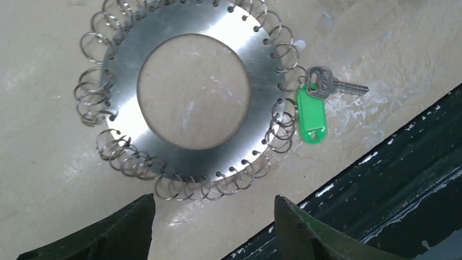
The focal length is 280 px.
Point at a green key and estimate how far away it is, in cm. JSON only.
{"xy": [311, 116], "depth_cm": 22.0}
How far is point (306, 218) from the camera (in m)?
0.111
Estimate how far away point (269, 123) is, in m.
0.220
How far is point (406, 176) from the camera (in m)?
0.239
